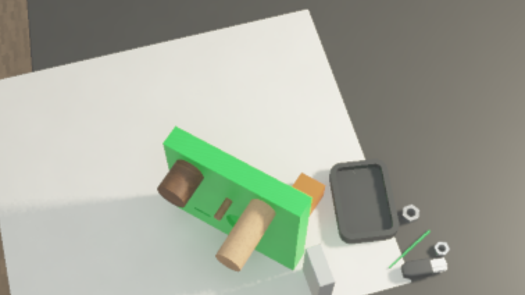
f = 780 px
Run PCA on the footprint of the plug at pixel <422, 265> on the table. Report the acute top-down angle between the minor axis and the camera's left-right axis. ~80 deg.
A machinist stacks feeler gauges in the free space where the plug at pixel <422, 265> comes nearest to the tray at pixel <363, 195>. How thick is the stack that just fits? ~3 centimeters.
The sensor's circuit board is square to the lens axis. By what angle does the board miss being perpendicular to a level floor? ~61 deg.
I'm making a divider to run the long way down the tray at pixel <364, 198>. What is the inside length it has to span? ~8 centimeters.
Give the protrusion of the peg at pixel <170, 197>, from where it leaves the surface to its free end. ~3 centimeters.
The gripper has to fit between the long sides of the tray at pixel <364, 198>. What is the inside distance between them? ~5 centimeters.
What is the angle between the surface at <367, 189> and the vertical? ~90 deg.
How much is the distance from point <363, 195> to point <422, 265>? ~10 centimeters.
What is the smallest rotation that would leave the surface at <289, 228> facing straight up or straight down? ~90 deg.
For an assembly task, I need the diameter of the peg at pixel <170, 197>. ~3 centimeters.
